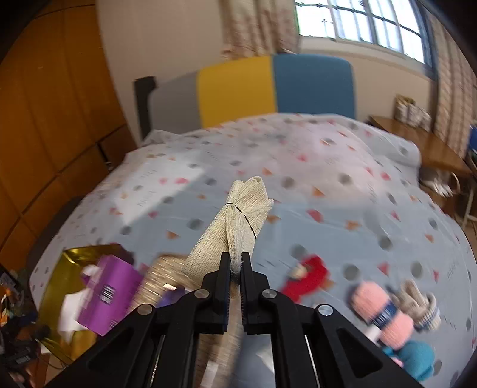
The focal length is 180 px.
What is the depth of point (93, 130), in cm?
98.1
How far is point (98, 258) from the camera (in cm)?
35.7
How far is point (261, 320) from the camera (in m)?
0.067
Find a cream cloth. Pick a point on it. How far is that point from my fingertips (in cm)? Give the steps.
Where the fingertips would meet: pixel (235, 258), depth ≈ 12.9 cm
Cream cloth: pixel (229, 233), depth ≈ 13.3 cm
Ahead = object depth - fingertip depth = 13.3 - 12.9 = 0.4 cm
Right of the fingertips ≈ -0.5 cm
Down from the fingertips ≈ -1.8 cm
Distance = sqrt(ahead^2 + right^2 + down^2) = sqrt(0.4^2 + (-0.5)^2 + (-1.8)^2) = 1.9 cm
